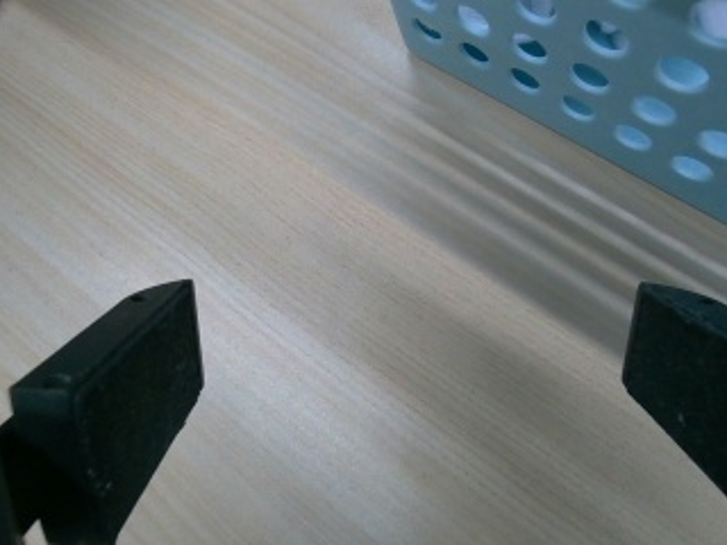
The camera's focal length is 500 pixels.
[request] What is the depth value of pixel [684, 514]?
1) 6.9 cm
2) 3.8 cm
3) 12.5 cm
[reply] 3
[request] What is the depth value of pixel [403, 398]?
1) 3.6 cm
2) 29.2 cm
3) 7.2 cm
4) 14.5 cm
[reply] 4
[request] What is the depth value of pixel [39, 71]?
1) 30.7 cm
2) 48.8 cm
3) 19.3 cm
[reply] 3
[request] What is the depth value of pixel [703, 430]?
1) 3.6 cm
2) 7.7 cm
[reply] 2
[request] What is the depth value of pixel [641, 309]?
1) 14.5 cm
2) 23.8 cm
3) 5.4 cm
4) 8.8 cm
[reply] 4
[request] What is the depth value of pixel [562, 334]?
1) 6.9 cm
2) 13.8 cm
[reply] 2
